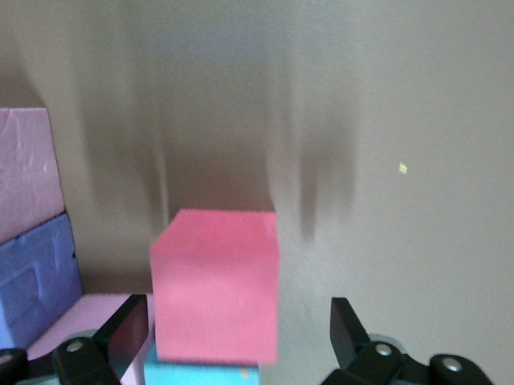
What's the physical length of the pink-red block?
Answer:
0.080 m.
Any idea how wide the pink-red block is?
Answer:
0.053 m.
